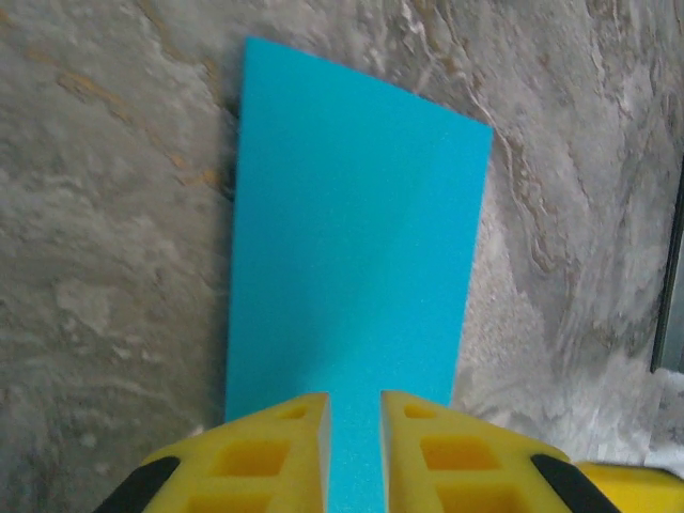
Would the tool's pointing direction hit within 1 inch of the blue paper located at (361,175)?
no
how far ahead of the gripper tips is the blue paper along its axis
Measure in inches.
1.4
